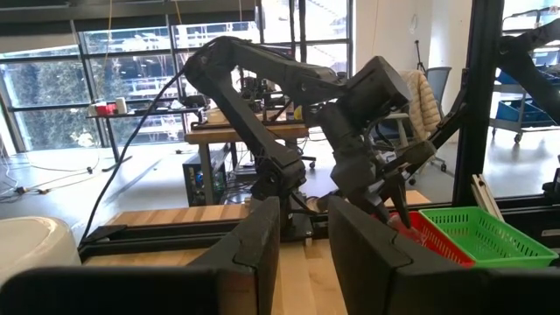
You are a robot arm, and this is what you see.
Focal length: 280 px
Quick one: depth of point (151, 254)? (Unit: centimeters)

around 52.7 centimeters

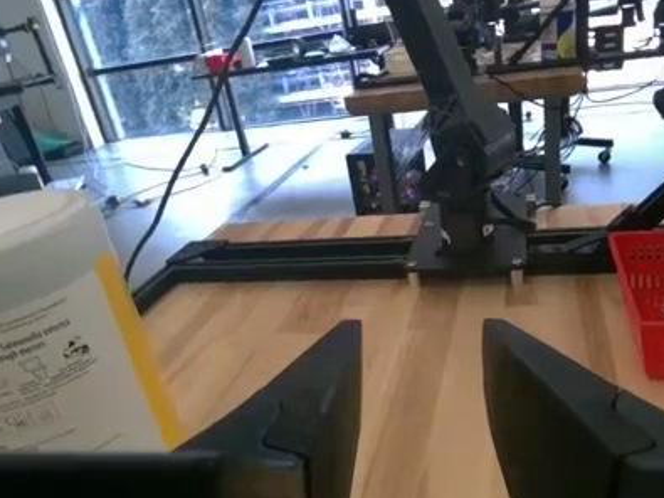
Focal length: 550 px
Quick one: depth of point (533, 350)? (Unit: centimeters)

around 8.6 centimeters

